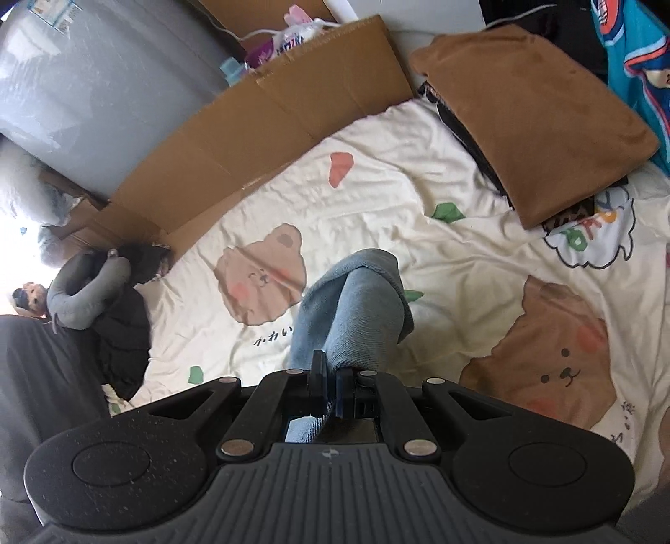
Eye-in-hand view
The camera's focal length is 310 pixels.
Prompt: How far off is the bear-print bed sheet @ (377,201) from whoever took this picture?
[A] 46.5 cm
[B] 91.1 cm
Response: A

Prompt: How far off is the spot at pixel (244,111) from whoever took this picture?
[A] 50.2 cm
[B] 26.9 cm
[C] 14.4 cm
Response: A

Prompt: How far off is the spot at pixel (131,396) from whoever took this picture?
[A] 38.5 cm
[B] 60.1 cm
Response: B

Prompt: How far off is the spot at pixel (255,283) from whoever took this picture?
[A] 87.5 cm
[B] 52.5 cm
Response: B

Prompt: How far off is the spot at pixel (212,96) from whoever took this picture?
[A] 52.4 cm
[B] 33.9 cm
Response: A

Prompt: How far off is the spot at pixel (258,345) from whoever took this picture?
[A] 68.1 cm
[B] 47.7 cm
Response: B

